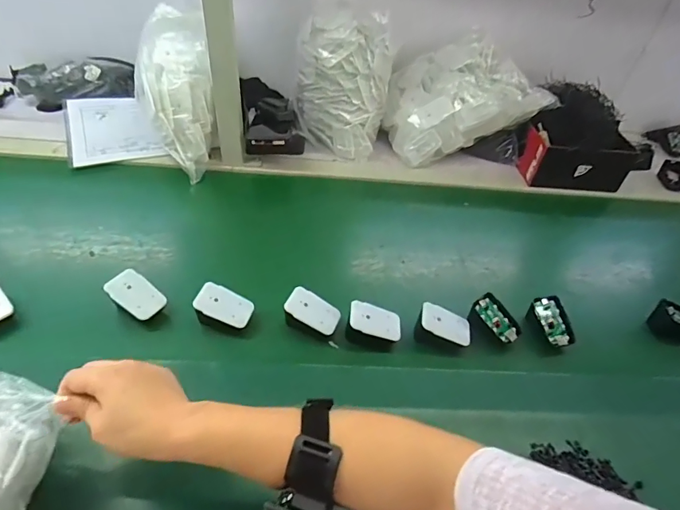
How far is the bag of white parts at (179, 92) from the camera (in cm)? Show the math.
Endpoints: (177, 0), (192, 184)
Physical span ≈ 31.4 cm
Apparent span = √((192 − 177)² + (184 − 0)²) = 185 px
Focal length ≈ 430 px
Distance = focal length × physical span / apparent span = 430 × 31.4 / 185 = 73.0 cm
